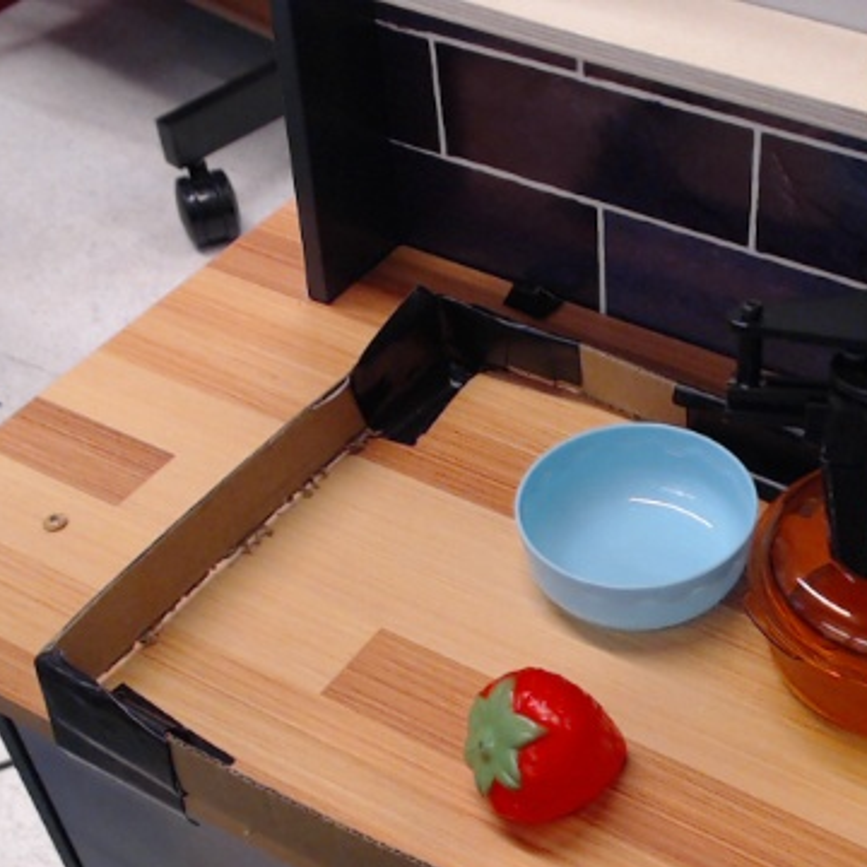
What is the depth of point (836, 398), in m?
0.357
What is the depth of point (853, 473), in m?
0.365
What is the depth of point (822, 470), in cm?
36.6
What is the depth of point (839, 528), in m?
0.375
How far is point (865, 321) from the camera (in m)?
0.357
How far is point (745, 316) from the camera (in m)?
0.358
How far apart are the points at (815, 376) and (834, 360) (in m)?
0.007
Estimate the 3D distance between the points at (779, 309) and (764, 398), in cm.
2.2
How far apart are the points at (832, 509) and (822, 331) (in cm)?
4.7
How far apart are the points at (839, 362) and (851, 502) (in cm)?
3.5
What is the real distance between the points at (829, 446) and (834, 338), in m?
0.027
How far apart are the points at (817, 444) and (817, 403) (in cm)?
1.1
